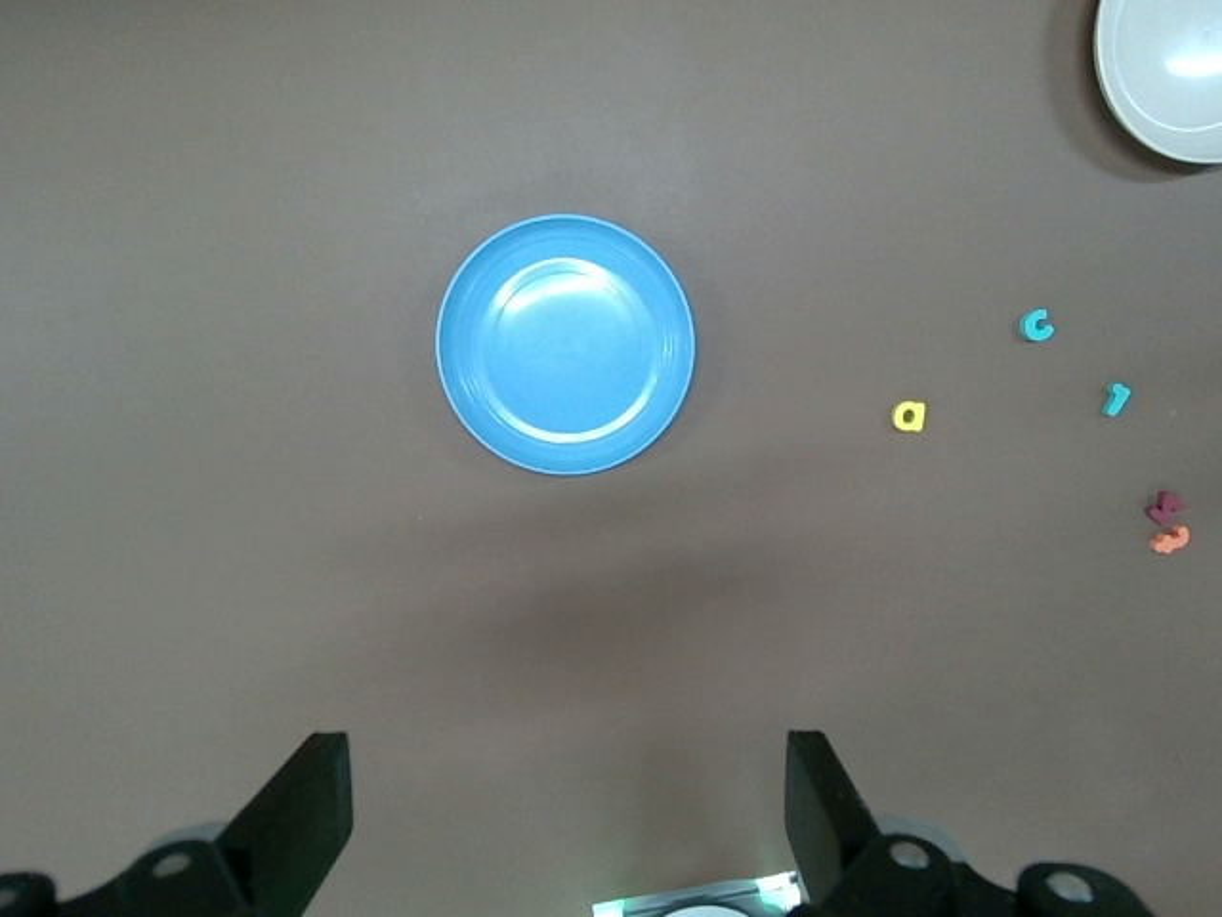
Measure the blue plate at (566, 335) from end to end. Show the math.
Actual span ~ 19.9 cm
Edges: (566, 214), (566, 474)
Span in the image = 474 - 214 = 260 px
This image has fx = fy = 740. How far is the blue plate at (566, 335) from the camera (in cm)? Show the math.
Depth = focal length * actual span / span in the image = 740 * 19.9 / 260 = 56.6 cm
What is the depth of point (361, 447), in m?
0.599
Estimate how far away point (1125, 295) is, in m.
0.600
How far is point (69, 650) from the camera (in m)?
0.621
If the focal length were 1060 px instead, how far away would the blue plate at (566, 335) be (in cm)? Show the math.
Depth = focal length * actual span / span in the image = 1060 * 19.9 / 260 = 81.1 cm
